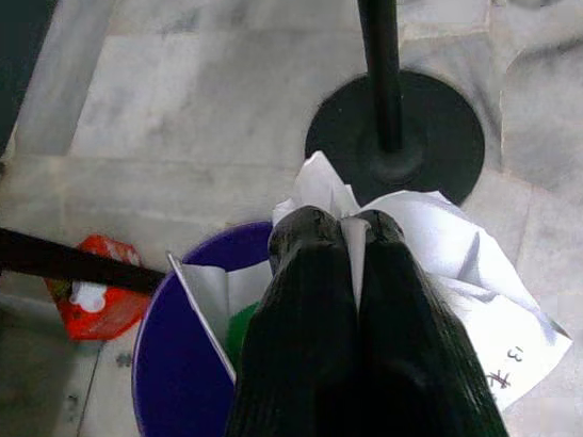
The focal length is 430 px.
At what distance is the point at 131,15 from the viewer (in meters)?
0.917

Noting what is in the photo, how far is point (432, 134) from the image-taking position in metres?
0.682

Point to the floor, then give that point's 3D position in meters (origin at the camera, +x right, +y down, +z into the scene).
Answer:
(207, 102), at (-0.160, -0.220, 0.826)

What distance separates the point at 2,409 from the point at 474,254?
97.3 cm

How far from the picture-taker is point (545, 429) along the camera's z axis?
57.2cm

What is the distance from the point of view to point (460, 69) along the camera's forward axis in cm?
71.0

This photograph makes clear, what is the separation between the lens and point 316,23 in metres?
0.806

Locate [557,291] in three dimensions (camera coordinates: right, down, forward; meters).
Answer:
(0.377, 0.103, 0.607)

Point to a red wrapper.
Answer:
[97, 288]

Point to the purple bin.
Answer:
(178, 381)

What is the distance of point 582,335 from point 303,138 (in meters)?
0.512

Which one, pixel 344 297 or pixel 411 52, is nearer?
pixel 344 297

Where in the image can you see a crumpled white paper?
(447, 273)

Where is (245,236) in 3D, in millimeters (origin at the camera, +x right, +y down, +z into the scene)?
(-47, 19, 454)

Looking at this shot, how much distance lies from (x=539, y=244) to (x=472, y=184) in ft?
0.419

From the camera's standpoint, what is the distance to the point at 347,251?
0.076m

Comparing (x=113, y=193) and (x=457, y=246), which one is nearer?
(x=457, y=246)

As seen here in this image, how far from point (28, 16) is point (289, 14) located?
0.563 meters

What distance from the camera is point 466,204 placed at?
2.189 ft

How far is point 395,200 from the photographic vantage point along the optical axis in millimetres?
115

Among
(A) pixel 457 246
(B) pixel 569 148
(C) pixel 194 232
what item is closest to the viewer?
(A) pixel 457 246
